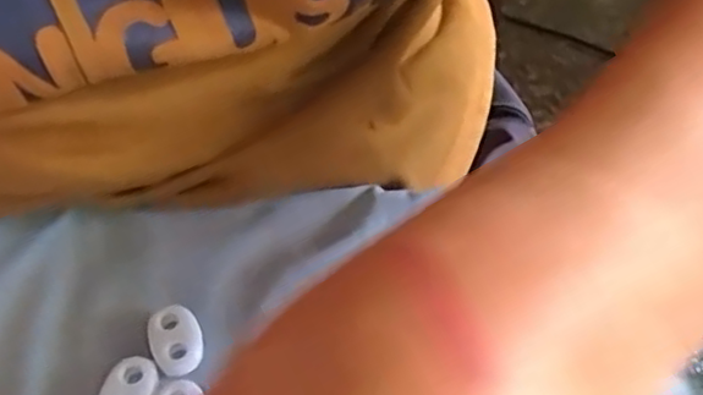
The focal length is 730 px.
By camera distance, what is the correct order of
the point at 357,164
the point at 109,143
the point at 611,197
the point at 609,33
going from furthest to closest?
1. the point at 609,33
2. the point at 357,164
3. the point at 109,143
4. the point at 611,197

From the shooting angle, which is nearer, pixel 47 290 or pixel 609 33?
pixel 47 290

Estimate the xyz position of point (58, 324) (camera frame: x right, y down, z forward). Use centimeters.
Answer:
(-9.0, 3.9, 22.6)

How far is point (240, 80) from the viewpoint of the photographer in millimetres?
222

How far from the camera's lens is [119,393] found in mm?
211

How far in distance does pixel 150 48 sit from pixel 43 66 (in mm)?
26

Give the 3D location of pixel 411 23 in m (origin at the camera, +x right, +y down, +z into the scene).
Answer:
(0.023, -0.065, 0.274)

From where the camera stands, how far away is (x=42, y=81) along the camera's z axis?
0.604 ft

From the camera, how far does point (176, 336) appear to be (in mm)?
221

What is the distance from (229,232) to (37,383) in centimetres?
7.3

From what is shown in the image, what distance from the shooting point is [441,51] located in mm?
310

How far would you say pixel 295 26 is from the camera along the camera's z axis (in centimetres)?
21.0

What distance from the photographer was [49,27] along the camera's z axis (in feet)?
0.586

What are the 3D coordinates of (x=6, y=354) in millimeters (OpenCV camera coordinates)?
(-103, 47, 221)

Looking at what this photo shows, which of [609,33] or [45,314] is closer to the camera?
[45,314]

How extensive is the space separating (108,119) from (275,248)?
0.224 ft

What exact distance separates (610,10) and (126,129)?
42.35 inches

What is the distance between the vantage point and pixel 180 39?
19.3 centimetres

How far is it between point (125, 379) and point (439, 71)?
0.173 metres

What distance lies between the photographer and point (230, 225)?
24.8cm

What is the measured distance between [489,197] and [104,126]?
13.4 centimetres

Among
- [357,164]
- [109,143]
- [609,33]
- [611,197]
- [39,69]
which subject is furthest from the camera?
[609,33]

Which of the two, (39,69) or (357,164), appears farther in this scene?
(357,164)
